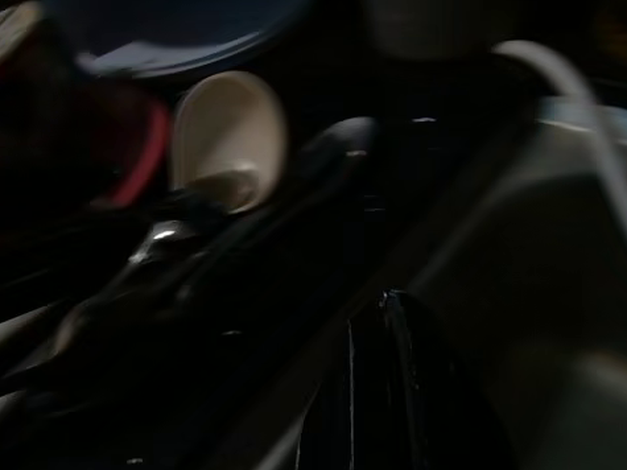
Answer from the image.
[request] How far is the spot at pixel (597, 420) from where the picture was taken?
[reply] 37.3 centimeters
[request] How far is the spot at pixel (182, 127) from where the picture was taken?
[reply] 29.5 centimeters
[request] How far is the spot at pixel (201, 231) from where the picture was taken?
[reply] 27.2 centimeters
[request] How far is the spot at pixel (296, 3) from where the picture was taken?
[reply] 41.5 centimeters
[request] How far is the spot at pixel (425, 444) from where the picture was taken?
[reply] 6.9 centimeters
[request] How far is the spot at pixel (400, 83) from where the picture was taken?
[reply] 34.3 centimeters
